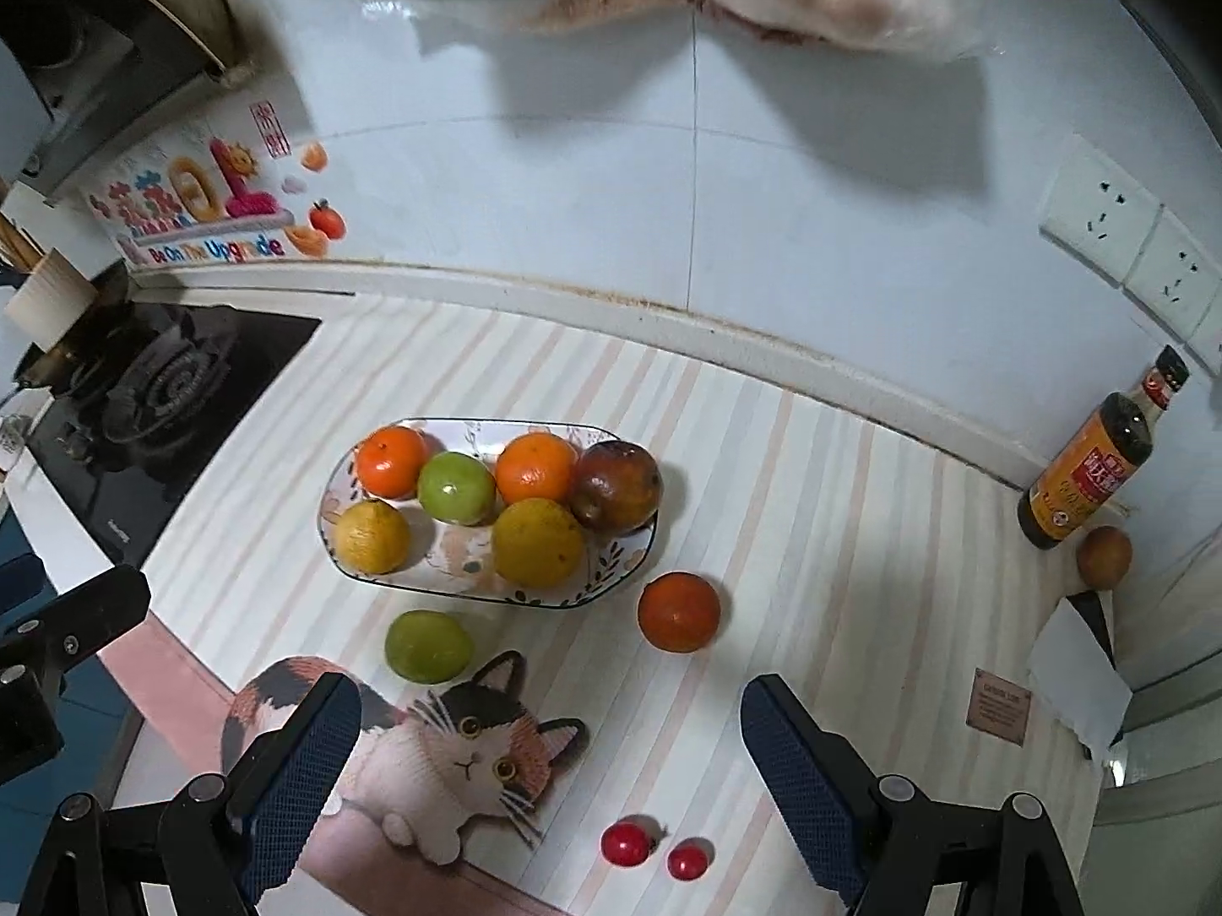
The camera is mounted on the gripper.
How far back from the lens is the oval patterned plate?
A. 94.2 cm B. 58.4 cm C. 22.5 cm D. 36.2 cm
D. 36.2 cm
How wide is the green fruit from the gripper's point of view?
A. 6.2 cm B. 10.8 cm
A. 6.2 cm
